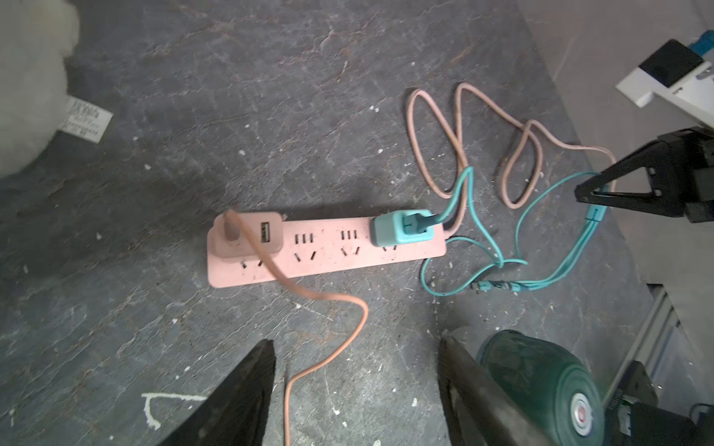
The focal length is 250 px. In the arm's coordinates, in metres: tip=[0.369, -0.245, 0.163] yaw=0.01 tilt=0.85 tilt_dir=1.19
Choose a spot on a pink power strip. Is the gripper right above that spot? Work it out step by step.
Pink power strip: at (331, 245)
Where the gripper would land: (291, 320)
Gap right in the picture: about 0.026 m
Gap up in the picture: about 0.060 m
Picture right, in the arm's axes = (cos(yaw), sin(yaw)) = (cos(0.01), sin(0.01)) = (1.000, 0.010)
Picture up, in the arm's axes = (-sin(yaw), cos(yaw)) = (-0.010, 1.000)
Move = gap right * picture right + gap up * picture up = 0.026 * (1.000, 0.010) + 0.060 * (-0.010, 1.000) = (0.025, 0.060) m
Goal = tip + move = (0.369, -0.245) + (0.025, 0.060) = (0.394, -0.185) m
Length of the move = sqrt(0.025^2 + 0.060^2) = 0.065 m
Lined up (within 0.02 m)? 0.065 >= 0.02, so no
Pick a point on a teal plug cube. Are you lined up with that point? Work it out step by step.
Teal plug cube: at (388, 231)
Where the gripper would land: (291, 320)
Gap right in the picture: about 0.064 m
Gap up in the picture: about 0.067 m
Picture right, in the arm's axes = (cos(yaw), sin(yaw)) = (cos(0.01), sin(0.01)) = (1.000, 0.010)
Picture up, in the arm's axes = (-sin(yaw), cos(yaw)) = (-0.010, 1.000)
Move = gap right * picture right + gap up * picture up = 0.064 * (1.000, 0.010) + 0.067 * (-0.010, 1.000) = (0.063, 0.068) m
Goal = tip + move = (0.369, -0.245) + (0.063, 0.068) = (0.432, -0.177) m
Length of the move = sqrt(0.063^2 + 0.068^2) = 0.093 m
Lined up (within 0.02 m)? 0.093 >= 0.02, so no
